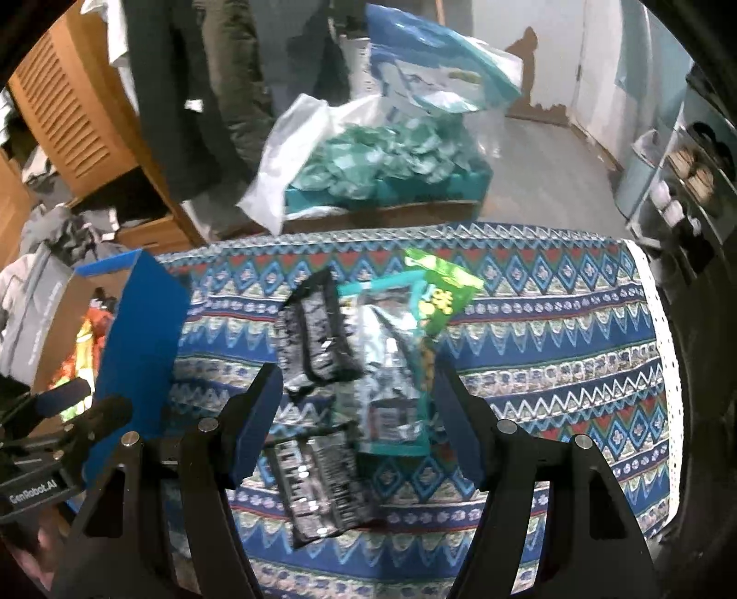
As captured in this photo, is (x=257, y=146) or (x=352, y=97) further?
(x=352, y=97)

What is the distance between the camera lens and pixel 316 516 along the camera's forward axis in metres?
0.177

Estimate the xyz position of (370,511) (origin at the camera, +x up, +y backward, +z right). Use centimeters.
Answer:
(-16.9, -17.9, 1.1)

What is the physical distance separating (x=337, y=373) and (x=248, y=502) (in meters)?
0.162

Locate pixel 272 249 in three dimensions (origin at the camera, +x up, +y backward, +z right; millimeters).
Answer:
(61, -340, -105)

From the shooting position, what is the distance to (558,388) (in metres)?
0.228

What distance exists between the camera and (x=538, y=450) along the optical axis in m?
0.063

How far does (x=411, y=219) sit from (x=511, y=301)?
24.5 centimetres

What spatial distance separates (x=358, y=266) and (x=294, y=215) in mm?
198

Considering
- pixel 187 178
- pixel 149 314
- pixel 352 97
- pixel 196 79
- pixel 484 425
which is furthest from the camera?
pixel 352 97

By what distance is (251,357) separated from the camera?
0.927ft

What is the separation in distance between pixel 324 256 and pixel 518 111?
62.65 inches

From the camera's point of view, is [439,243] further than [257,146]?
No

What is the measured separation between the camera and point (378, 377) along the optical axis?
0.227 m

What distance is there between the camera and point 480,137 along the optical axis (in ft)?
1.082

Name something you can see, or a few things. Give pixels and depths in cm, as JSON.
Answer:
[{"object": "bright green packet", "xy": [442, 295], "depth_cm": 24.4}, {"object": "black packet", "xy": [318, 484], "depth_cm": 19.7}]

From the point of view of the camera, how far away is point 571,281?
27.1 cm

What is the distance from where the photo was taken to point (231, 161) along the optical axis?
1.588ft
